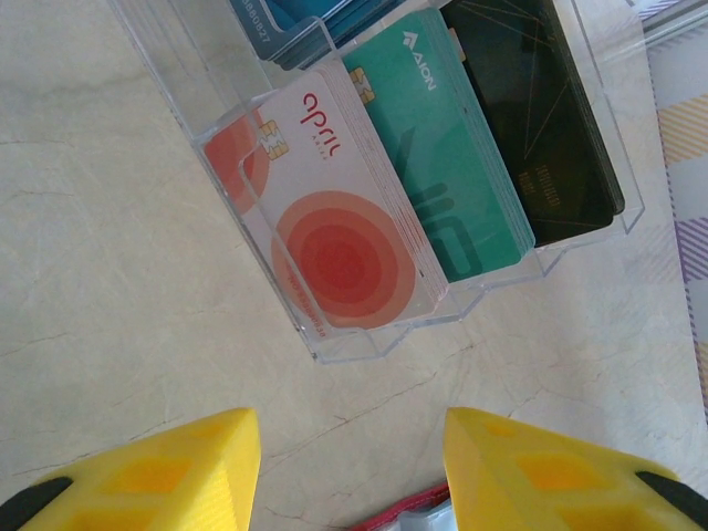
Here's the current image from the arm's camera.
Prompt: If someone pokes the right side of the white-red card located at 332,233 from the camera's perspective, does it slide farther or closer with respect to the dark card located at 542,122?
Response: farther

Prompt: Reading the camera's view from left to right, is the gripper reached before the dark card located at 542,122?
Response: yes

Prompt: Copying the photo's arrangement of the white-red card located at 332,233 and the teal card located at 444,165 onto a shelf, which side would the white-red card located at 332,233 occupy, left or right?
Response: left

